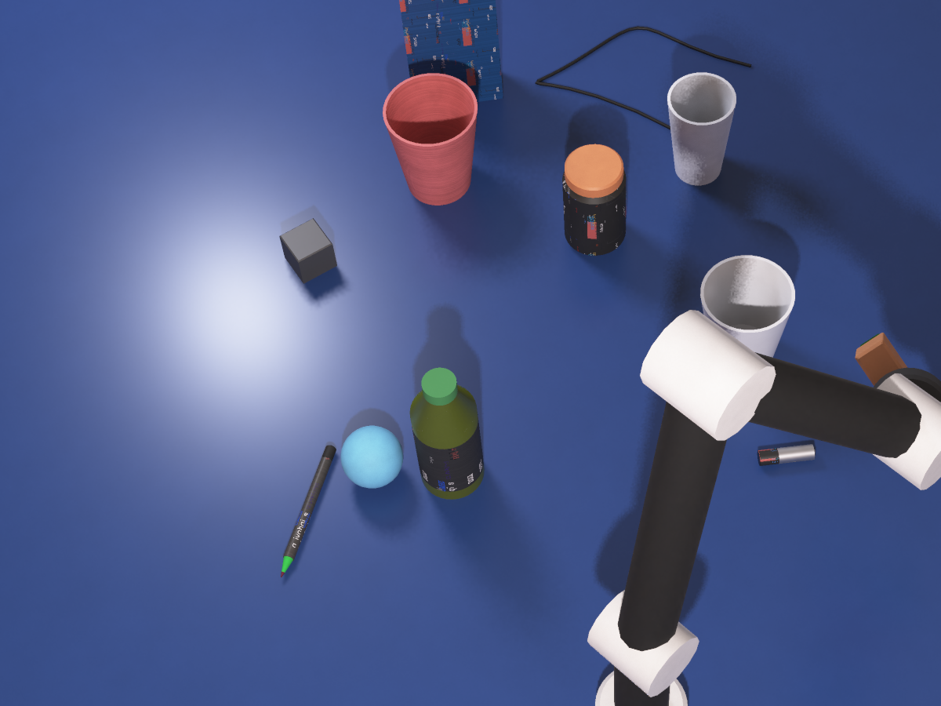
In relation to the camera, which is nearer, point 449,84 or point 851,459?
point 851,459

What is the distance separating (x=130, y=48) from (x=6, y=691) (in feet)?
2.428

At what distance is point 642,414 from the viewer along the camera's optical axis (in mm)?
1737

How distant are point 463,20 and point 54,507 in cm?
61.4

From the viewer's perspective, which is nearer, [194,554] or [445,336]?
[194,554]

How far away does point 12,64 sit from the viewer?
2026 mm

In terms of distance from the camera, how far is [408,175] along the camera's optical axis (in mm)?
1854

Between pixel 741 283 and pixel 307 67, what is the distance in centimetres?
55.1

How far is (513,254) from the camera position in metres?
1.846

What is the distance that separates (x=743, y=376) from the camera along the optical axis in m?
1.157

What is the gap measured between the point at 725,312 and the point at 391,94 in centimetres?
38.6

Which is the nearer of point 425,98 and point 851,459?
point 851,459

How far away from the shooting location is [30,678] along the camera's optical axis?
1634mm

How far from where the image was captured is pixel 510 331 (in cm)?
179.7

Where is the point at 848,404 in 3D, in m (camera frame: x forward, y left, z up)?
(1.256, -0.253, -0.034)

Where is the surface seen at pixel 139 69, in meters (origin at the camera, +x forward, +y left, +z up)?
(2.010, 0.355, 0.304)

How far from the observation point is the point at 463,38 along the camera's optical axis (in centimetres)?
186.9
